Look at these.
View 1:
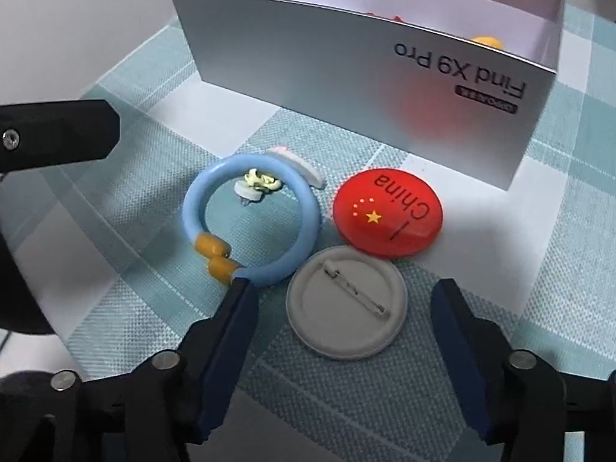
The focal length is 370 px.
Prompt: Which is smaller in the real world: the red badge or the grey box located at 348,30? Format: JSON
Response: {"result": "red badge"}

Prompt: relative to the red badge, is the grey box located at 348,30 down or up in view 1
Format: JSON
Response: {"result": "up"}

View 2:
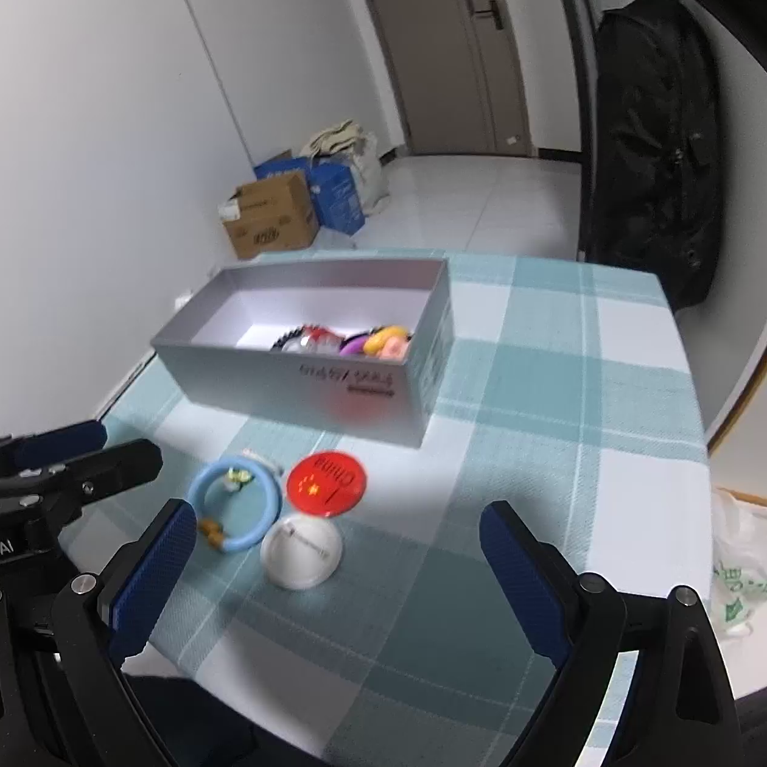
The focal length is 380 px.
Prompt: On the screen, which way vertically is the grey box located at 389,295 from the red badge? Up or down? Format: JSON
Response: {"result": "up"}

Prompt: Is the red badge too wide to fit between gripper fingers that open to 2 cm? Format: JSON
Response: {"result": true}

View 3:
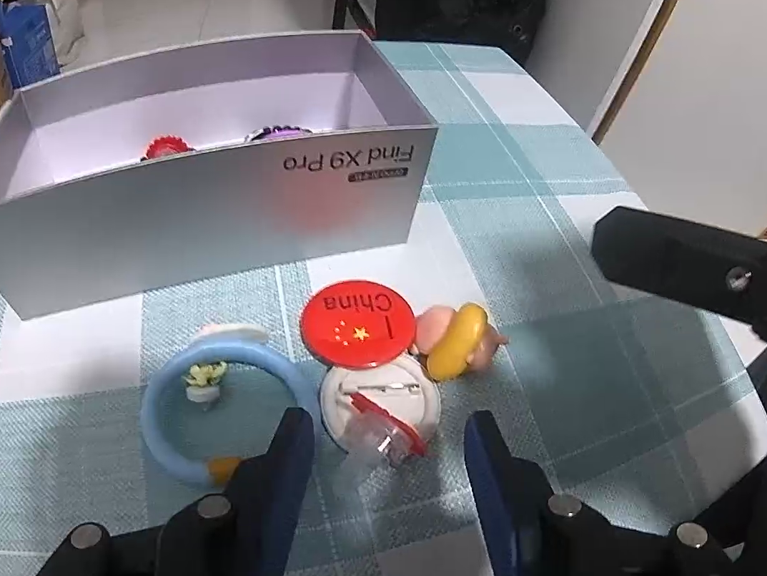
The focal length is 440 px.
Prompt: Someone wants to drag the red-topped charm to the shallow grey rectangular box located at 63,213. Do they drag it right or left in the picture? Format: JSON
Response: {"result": "left"}

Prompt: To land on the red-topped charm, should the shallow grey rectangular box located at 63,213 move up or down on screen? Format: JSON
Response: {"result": "down"}

